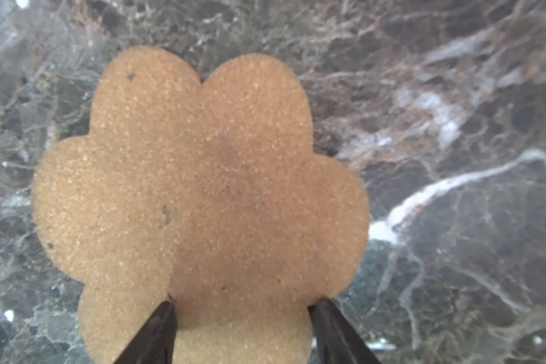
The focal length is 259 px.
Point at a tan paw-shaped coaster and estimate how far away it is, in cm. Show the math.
Location: (196, 195)
Endpoints: (32, 197), (367, 240)
Size in pixels = sqrt((367 - 32)^2 + (240 - 197)^2) = 338 px
Actual size ≈ 11.9 cm
Distance from the camera = focal length * actual size / size in pixels = 259 * 11.9 / 338 = 9.1 cm
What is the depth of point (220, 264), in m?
0.092
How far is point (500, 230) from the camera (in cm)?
9.3
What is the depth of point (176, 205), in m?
0.089
